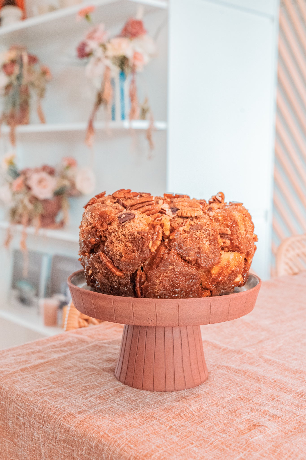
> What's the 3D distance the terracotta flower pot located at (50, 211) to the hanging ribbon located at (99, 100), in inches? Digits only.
18.4
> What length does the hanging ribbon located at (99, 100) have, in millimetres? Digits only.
223
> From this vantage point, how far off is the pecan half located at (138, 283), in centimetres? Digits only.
100.4
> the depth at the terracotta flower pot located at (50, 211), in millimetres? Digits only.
2301
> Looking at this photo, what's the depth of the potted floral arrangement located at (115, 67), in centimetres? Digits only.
193.3
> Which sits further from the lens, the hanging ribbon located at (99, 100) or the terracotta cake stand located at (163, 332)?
hanging ribbon
